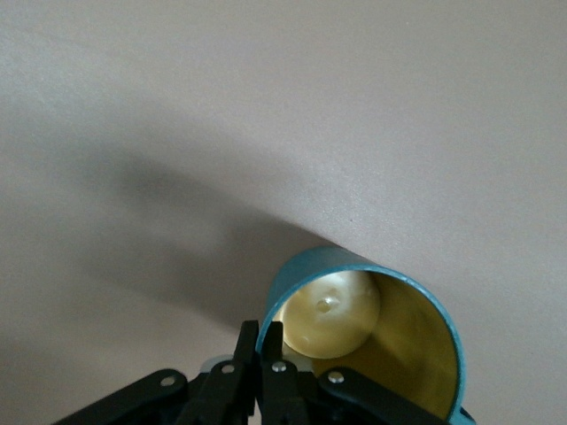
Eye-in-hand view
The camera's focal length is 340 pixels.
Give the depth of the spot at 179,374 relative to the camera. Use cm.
11.3

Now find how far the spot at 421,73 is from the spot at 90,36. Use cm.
20.2

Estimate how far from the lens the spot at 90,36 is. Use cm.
20.1

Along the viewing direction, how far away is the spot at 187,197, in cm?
21.3

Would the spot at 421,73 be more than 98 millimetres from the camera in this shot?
yes

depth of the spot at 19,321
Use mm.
215

